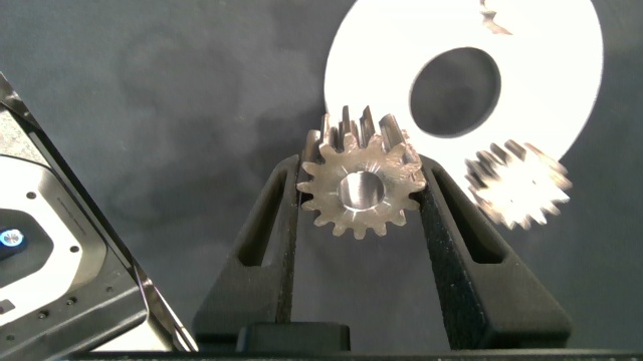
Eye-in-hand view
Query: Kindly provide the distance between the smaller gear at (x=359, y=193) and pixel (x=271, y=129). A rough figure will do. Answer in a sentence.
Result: The estimated distance from pixel (x=271, y=129) to the smaller gear at (x=359, y=193) is 104 millimetres.
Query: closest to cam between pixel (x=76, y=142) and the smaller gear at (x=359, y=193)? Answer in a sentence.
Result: Of pixel (x=76, y=142) and the smaller gear at (x=359, y=193), the camera is closer to the smaller gear at (x=359, y=193).
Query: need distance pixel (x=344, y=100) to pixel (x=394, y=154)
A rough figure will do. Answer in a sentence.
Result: The estimated distance from pixel (x=394, y=154) to pixel (x=344, y=100) is 94 millimetres.
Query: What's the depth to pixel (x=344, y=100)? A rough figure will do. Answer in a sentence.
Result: In this image, the depth of pixel (x=344, y=100) is roughly 183 millimetres.
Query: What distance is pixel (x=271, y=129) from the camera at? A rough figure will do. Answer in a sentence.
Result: The distance from the camera to pixel (x=271, y=129) comes out to 200 millimetres.
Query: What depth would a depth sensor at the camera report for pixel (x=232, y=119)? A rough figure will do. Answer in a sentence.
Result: Relative to the camera, pixel (x=232, y=119) sits at a depth of 199 millimetres.
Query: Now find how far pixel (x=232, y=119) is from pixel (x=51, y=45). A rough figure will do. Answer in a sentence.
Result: The straight-line distance between pixel (x=51, y=45) and pixel (x=232, y=119) is 111 millimetres.
